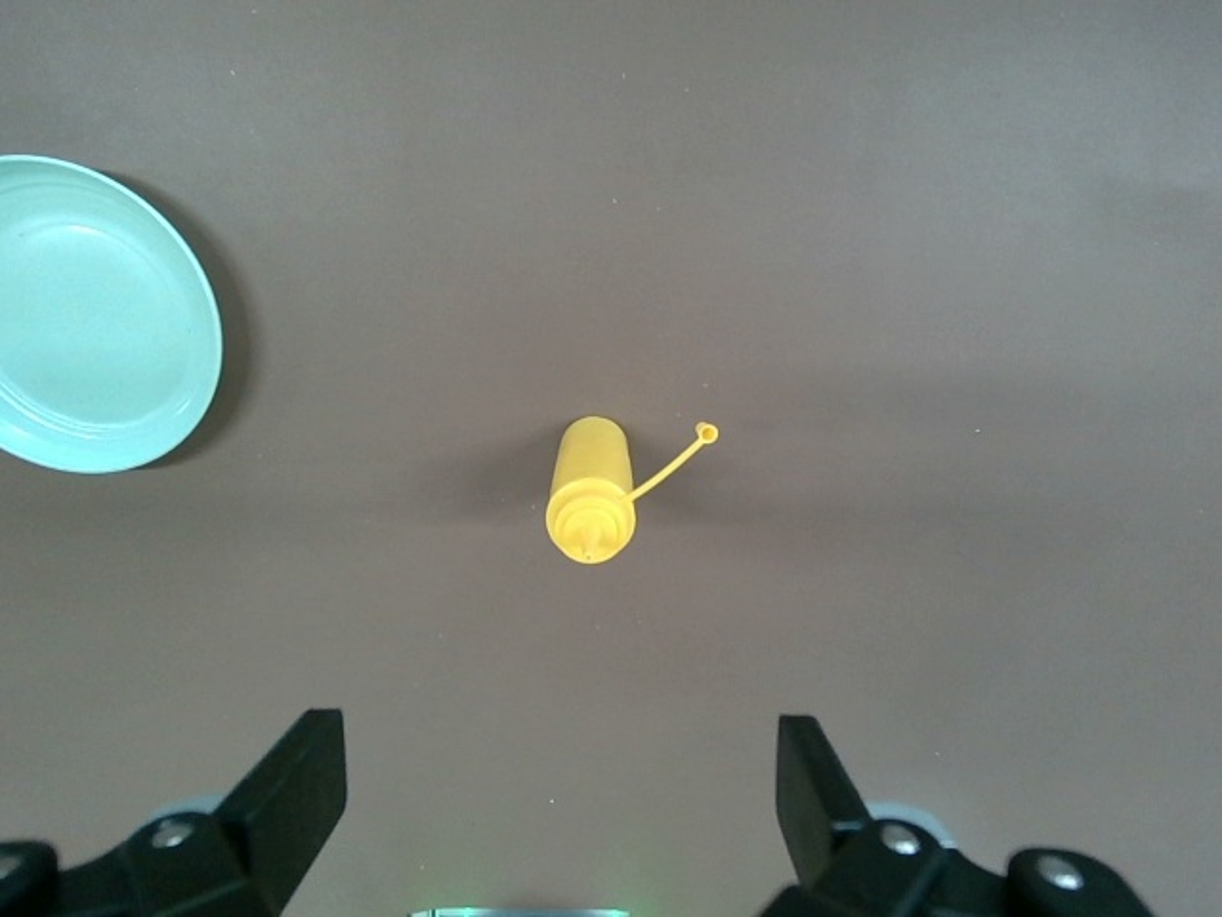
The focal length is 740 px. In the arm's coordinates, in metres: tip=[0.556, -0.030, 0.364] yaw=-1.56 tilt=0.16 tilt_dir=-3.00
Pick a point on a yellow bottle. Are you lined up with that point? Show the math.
Yellow bottle: at (592, 514)
Spot straight below the gripper: (582, 403)
Offset right in the image ≈ 0.007 m
Offset up in the image ≈ -0.028 m
Image right, in the arm's axes = (cos(yaw), sin(yaw)) = (cos(-1.56), sin(-1.56)) = (0.011, -1.000)
Image up, in the arm's axes = (-sin(yaw), cos(yaw)) = (1.000, 0.011)
Move = offset right × image right + offset up × image up = 0.007 × (0.011, -1.000) + (-0.028) × (1.000, 0.011) = (-0.028, -0.007) m
Target = tip + move = (0.556, -0.030) + (-0.028, -0.007) = (0.528, -0.037) m
Distance to move = √((-0.028)² + (-0.007)²) = 0.029 m
Lined up (within 0.02 m)? 0.029 ≥ 0.02, so no
